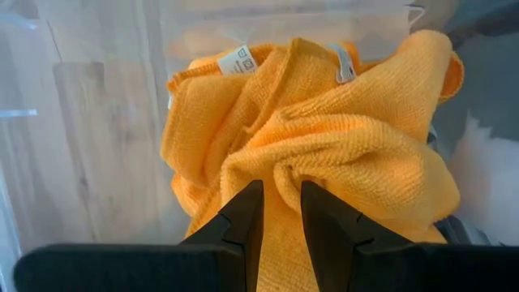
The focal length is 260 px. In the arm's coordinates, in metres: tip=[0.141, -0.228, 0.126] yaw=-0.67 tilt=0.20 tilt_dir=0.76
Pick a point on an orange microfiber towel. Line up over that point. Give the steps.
Orange microfiber towel: pixel (276, 126)
Spot straight below the gripper: (285, 194)
Offset right in the picture ≈ -0.003 m
Offset up in the picture ≈ 0.027 m
Picture right, in the arm's axes = (cos(yaw), sin(yaw)) = (cos(-0.67), sin(-0.67)) = (0.784, -0.621)
Picture up, in the arm's axes = (-sin(yaw), cos(yaw)) = (0.621, 0.784)
Move = offset right × picture right + offset up × picture up = -0.003 × (0.784, -0.621) + 0.027 × (0.621, 0.784) = (0.014, 0.023) m
Goal = tip + move = (0.141, -0.228) + (0.014, 0.023) = (0.155, -0.205) m
Length of the move = √(0.014² + 0.023²) = 0.027 m
Lined up before moving (within 0.02 m)? 0.027 ≥ 0.02, so no
